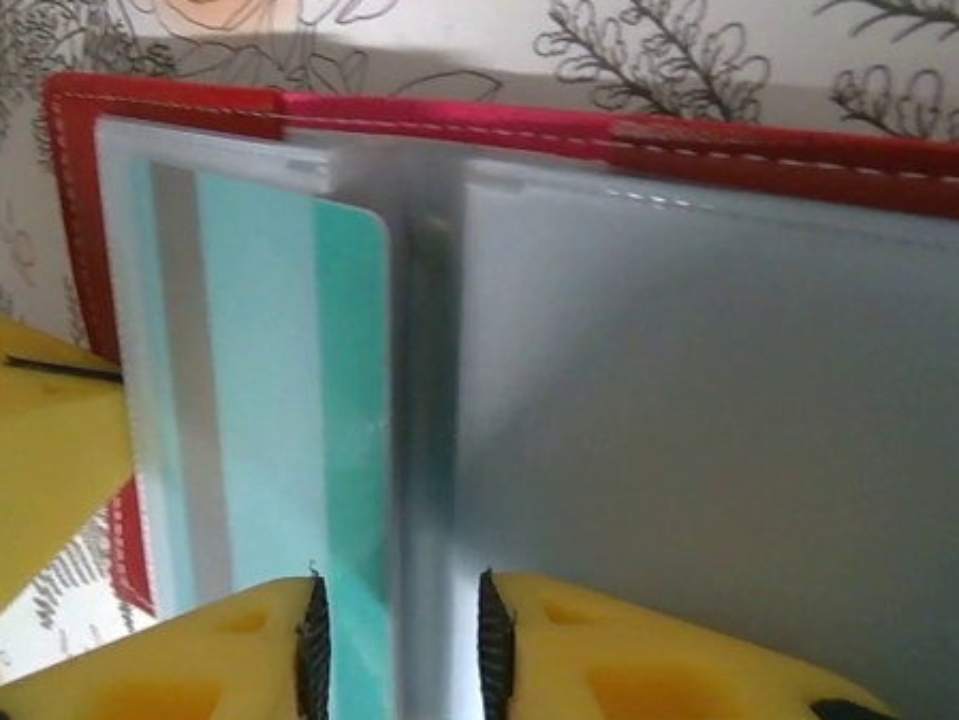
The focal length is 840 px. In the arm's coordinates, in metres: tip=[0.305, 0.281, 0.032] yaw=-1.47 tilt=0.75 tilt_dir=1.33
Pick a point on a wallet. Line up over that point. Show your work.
Wallet: at (733, 379)
Where the gripper would land: (462, 572)
Gap right in the image ≈ 0.030 m
Gap up in the image ≈ 0.031 m
Image right, in the arm's axes = (cos(yaw), sin(yaw)) = (cos(-1.47), sin(-1.47)) = (0.101, -0.995)
Image up, in the arm's axes = (-sin(yaw), cos(yaw)) = (0.995, 0.101)
Move = gap right * image right + gap up * image up = 0.030 * (0.101, -0.995) + 0.031 * (0.995, 0.101) = (0.034, -0.027) m
New position = tip + move = (0.305, 0.281) + (0.034, -0.027) = (0.339, 0.254) m
Length of the move = sqrt(0.034^2 + (-0.027)^2) = 0.043 m
Lined up before the move (within 0.02 m)? 0.043 >= 0.02, so no
